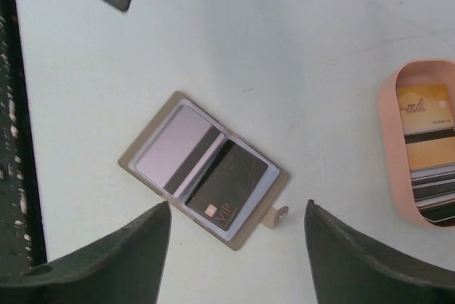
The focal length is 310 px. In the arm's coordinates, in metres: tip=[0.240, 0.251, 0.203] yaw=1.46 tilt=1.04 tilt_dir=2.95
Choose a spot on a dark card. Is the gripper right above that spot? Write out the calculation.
Dark card: at (236, 171)
Spot straight below the gripper: (214, 215)
Error right in the image ≈ 0.022 m
Error up in the image ≈ 0.047 m
Image right, in the arm's axes = (cos(yaw), sin(yaw)) = (cos(1.46), sin(1.46)) = (0.111, 0.994)
Image up, in the arm's axes = (-sin(yaw), cos(yaw)) = (-0.994, 0.111)
Move = error right × image right + error up × image up = 0.022 × (0.111, 0.994) + 0.047 × (-0.994, 0.111) = (-0.044, 0.027) m
New position = tip + move = (0.240, 0.251) + (-0.044, 0.027) = (0.196, 0.278) m
Length of the move = √((-0.044)² + 0.027²) = 0.052 m
Lined up (within 0.02 m)? 0.052 ≥ 0.02, so no
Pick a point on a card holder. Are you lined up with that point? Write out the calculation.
Card holder: at (220, 182)
Spot straight below the gripper: (214, 215)
Error right in the image ≈ 0.006 m
Error up in the image ≈ 0.035 m
Image right, in the arm's axes = (cos(yaw), sin(yaw)) = (cos(1.46), sin(1.46)) = (0.111, 0.994)
Image up, in the arm's axes = (-sin(yaw), cos(yaw)) = (-0.994, 0.111)
Move = error right × image right + error up × image up = 0.006 × (0.111, 0.994) + 0.035 × (-0.994, 0.111) = (-0.034, 0.010) m
New position = tip + move = (0.240, 0.251) + (-0.034, 0.010) = (0.206, 0.261) m
Length of the move = √((-0.034)² + 0.010²) = 0.035 m
Lined up (within 0.02 m)? 0.035 ≥ 0.02, so no
